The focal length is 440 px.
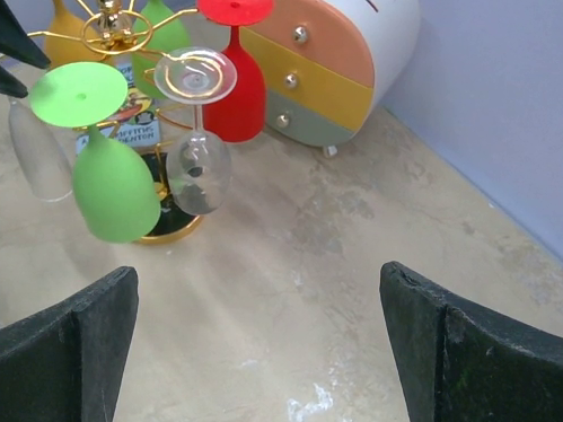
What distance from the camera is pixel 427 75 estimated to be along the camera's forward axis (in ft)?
2.438

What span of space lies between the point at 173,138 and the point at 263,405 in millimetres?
436

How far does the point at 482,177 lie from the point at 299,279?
0.368 m

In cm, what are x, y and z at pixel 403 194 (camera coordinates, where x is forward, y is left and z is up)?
(72.2, -19.5, 2.6)

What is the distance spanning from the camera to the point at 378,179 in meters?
0.732

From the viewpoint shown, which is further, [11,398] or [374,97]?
[374,97]

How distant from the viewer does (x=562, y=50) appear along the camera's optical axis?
0.573 meters

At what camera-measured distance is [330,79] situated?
1.991 ft

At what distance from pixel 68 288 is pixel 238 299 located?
22.7 cm

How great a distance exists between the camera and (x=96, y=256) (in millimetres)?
601

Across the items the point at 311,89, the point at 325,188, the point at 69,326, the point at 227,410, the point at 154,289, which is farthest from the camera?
the point at 325,188

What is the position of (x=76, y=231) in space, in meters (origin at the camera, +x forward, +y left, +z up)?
(0.618, 0.293, -0.030)

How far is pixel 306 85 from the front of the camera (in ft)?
2.079

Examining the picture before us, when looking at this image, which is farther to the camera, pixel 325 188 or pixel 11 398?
pixel 325 188

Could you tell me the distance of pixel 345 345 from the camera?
57.6cm

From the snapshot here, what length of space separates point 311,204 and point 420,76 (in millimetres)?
292

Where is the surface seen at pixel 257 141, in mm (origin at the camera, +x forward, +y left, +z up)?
(748, 40, 116)

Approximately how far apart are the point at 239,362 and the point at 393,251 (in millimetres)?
278

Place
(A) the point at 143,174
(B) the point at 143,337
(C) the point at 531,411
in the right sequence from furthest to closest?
1. (B) the point at 143,337
2. (A) the point at 143,174
3. (C) the point at 531,411

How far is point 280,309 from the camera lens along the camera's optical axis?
59.2cm

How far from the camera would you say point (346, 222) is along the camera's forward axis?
26.76 inches

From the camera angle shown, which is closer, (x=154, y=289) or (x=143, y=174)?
(x=143, y=174)

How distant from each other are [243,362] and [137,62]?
0.395 metres
